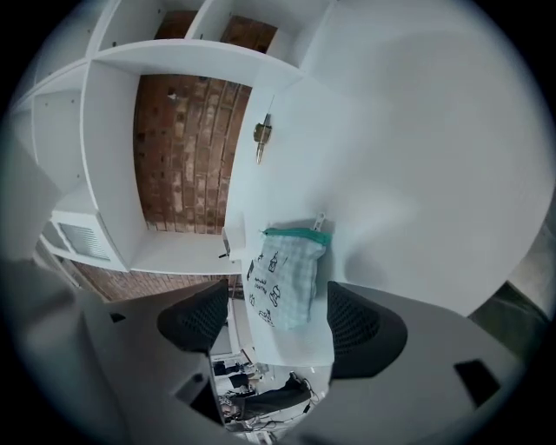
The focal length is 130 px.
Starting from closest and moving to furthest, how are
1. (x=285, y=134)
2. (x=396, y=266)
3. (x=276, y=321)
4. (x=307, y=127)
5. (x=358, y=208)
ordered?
(x=396, y=266), (x=358, y=208), (x=276, y=321), (x=307, y=127), (x=285, y=134)

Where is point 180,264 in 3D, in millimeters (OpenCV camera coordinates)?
(-421, 196, 472)

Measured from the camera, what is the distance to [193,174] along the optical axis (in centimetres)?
52.3

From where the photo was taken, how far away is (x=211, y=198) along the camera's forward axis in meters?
0.623

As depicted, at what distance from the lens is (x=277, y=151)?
0.923 feet

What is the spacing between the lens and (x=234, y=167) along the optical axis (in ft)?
1.609

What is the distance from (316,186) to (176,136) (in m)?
0.606

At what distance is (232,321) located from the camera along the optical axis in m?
1.041

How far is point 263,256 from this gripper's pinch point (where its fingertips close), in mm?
52

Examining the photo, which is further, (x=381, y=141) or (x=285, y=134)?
(x=285, y=134)

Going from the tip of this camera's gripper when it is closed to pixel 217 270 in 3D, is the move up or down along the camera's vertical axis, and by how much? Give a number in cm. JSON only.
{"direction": "down", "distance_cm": 17.2}

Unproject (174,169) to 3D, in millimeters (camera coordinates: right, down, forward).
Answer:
(-466, -225, 476)

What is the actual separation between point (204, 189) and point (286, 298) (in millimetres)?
626

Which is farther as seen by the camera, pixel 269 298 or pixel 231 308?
pixel 231 308

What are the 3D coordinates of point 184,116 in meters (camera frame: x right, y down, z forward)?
(-0.370, -0.405, 0.373)

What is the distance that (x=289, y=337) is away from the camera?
0.577ft

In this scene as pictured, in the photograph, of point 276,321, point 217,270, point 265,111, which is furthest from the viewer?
point 217,270

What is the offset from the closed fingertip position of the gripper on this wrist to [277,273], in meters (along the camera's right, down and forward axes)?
(0.006, 0.011, 0.042)

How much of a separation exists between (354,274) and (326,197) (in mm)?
84

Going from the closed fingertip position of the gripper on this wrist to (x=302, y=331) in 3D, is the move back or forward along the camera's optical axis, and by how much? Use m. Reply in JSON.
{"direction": "forward", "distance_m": 0.045}

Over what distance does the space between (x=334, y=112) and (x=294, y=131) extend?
103mm

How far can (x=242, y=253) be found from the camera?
1.643 feet

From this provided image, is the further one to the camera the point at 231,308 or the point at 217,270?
the point at 231,308

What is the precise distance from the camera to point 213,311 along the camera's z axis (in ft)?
0.231

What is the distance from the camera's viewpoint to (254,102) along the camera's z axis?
1.179 feet

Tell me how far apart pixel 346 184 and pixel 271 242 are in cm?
10.8

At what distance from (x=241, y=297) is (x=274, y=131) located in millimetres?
1266
